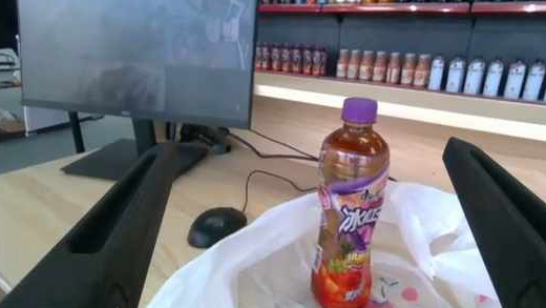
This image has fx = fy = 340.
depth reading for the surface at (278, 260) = 415 mm
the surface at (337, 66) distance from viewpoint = 2077 mm
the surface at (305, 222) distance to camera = 408 mm
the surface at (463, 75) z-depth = 1793 mm
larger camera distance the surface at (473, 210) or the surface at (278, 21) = the surface at (278, 21)
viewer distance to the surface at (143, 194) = 93 mm
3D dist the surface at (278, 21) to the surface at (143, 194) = 2448 mm
